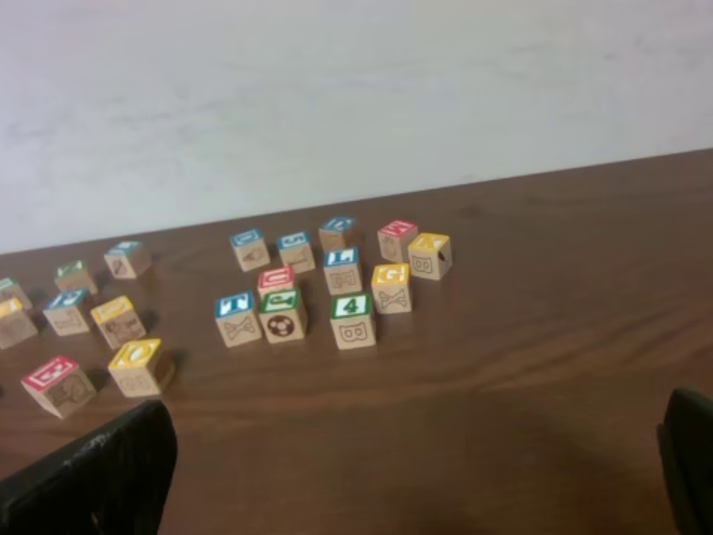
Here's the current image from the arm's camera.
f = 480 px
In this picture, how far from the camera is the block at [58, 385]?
34.1 cm
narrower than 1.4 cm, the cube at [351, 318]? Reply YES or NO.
NO
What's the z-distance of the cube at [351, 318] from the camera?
36.2 cm
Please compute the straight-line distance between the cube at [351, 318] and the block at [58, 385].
21.3 cm
